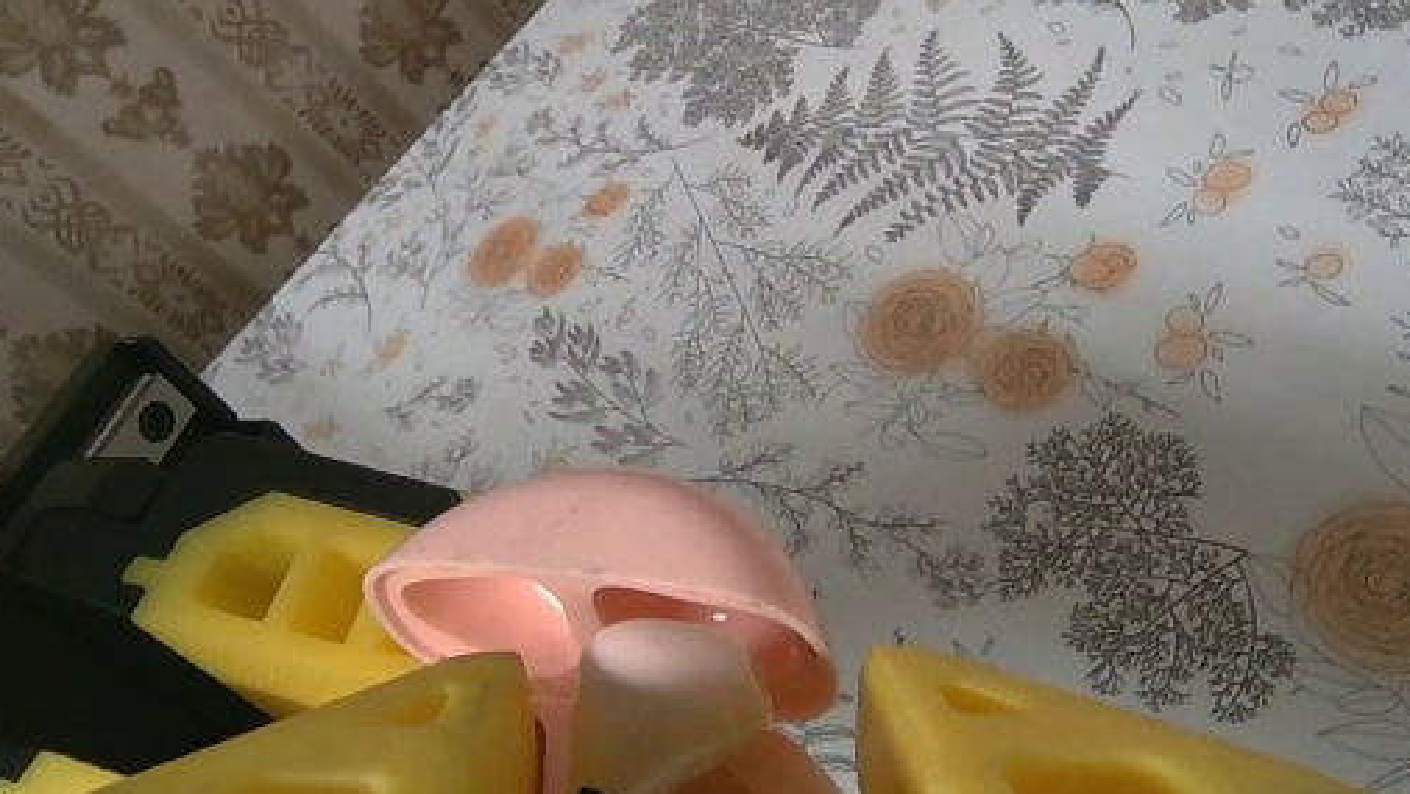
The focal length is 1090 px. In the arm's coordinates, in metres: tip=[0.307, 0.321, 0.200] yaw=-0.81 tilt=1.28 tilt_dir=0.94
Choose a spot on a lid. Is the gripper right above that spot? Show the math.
Lid: at (617, 553)
Spot straight below the gripper: (693, 700)
Error right in the image ≈ -0.004 m
Error up in the image ≈ 0.012 m
Image right, in the arm's axes = (cos(yaw), sin(yaw)) = (cos(-0.81), sin(-0.81)) = (0.689, -0.724)
Image up, in the arm's axes = (-sin(yaw), cos(yaw)) = (0.724, 0.689)
Move = error right · image right + error up · image up = -0.004 · (0.689, -0.724) + 0.012 · (0.724, 0.689) = (0.006, 0.011) m
Target = tip + move = (0.307, 0.321) + (0.006, 0.011) = (0.313, 0.332) m
Distance to move = √(0.006² + 0.011²) = 0.013 m
Lined up (within 0.02 m)? 0.013 < 0.02, so yes
